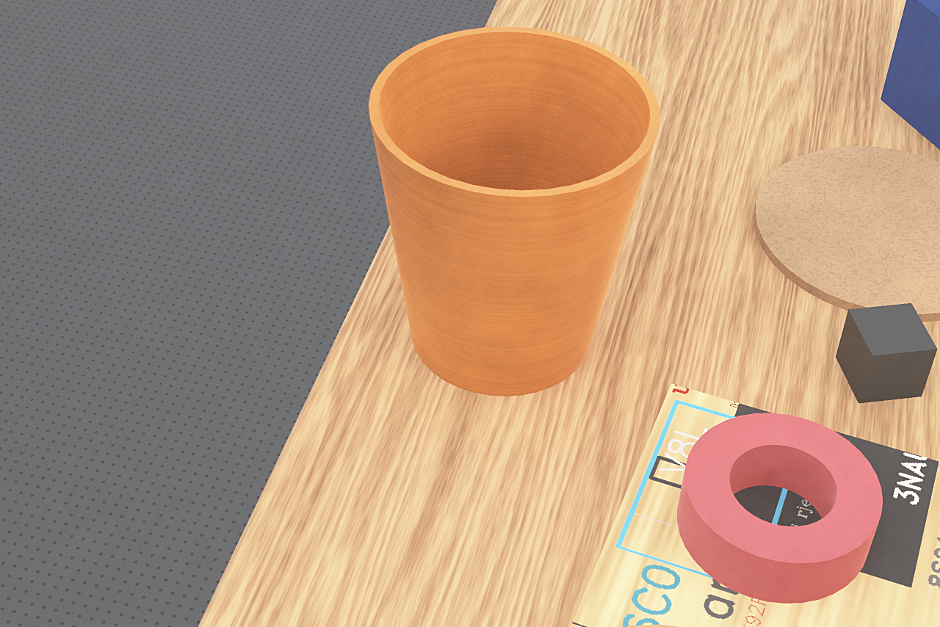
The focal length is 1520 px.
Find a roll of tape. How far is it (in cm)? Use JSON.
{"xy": [761, 545], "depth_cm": 43.7}
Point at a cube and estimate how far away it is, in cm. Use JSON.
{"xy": [886, 352], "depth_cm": 49.3}
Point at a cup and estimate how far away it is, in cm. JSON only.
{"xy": [509, 250], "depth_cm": 44.8}
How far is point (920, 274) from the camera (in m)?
0.550
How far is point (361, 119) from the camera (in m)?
2.181
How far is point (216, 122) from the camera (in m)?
2.164
